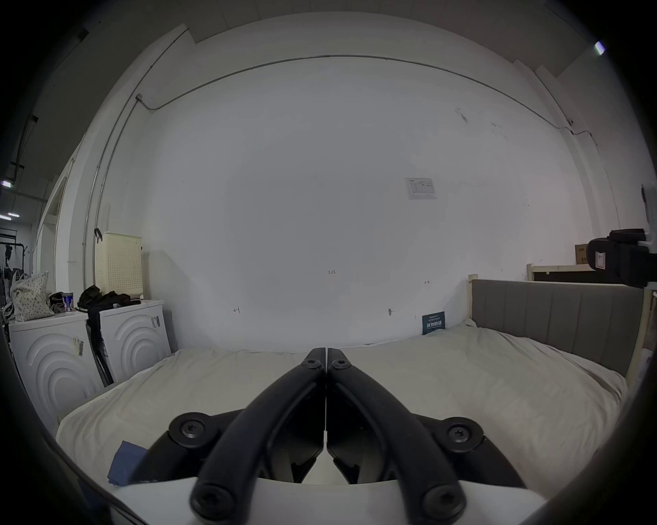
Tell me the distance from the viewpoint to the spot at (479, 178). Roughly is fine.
Somewhere near 119 centimeters.
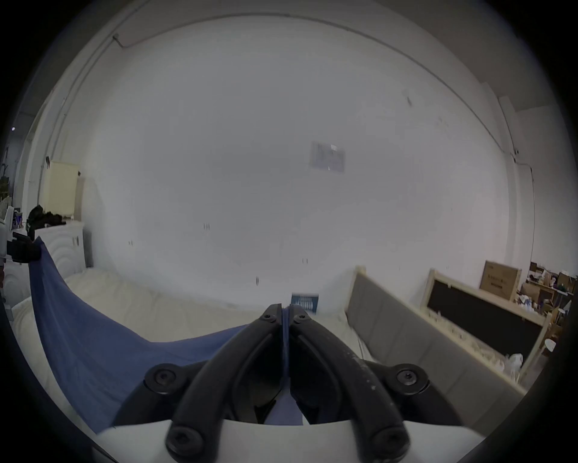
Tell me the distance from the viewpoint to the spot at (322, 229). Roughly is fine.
Somewhere near 101 centimeters.
